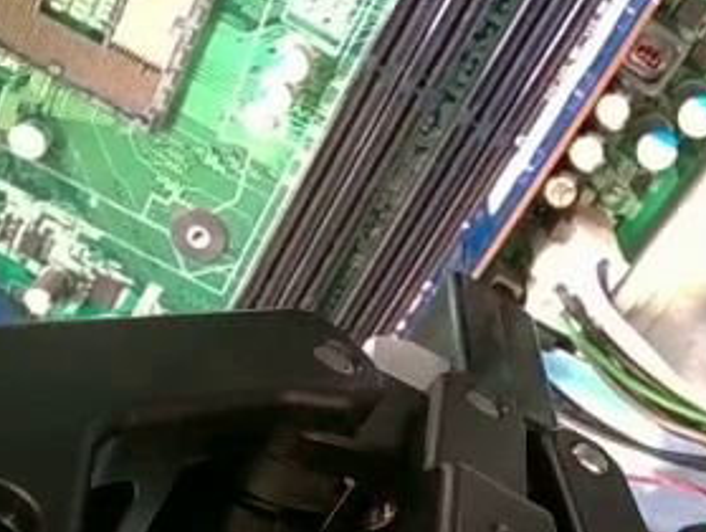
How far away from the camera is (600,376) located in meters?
0.18

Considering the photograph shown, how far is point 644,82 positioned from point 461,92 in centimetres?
3.5

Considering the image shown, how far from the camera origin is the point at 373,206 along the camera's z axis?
208 mm

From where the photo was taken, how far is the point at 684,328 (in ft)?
0.75

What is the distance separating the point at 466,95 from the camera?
7.72 inches

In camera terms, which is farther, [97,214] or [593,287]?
[97,214]

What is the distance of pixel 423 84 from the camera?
7.73 inches

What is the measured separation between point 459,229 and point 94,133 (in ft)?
0.25

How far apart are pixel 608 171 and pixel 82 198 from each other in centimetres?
11.0

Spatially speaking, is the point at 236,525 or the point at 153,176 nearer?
the point at 236,525

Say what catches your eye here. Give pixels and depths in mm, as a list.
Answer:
- motherboard (261, 64): 203 mm

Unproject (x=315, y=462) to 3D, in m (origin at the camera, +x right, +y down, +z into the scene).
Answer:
(-0.004, 0.021, 0.107)

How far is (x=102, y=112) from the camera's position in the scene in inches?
8.30

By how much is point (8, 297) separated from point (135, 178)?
0.137 ft

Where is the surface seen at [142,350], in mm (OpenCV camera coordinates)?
(-20, 8, 98)

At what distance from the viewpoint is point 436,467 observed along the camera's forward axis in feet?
0.33

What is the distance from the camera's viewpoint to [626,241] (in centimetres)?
21.1

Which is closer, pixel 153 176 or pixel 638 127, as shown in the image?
pixel 638 127
